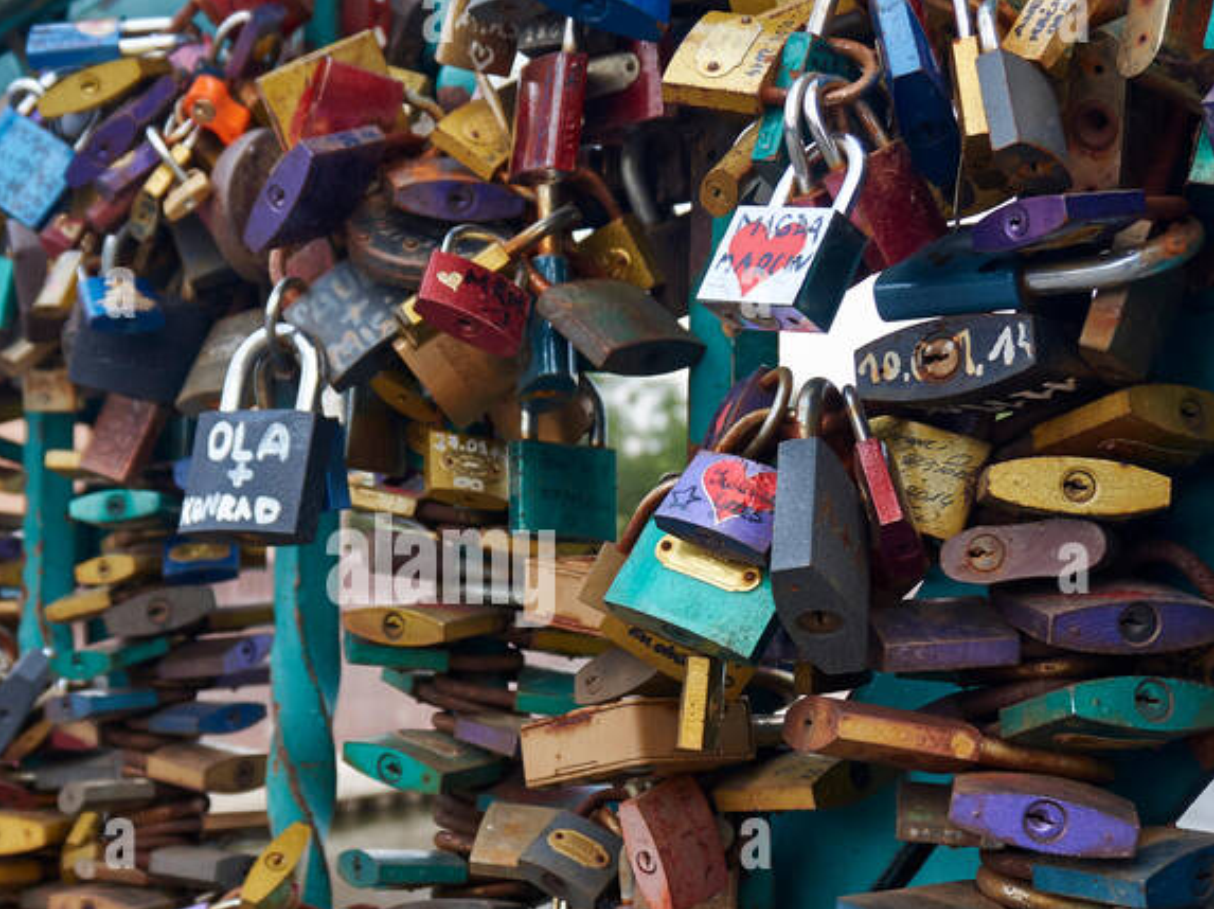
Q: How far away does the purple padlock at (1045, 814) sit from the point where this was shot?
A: Roughly 80.7 cm.
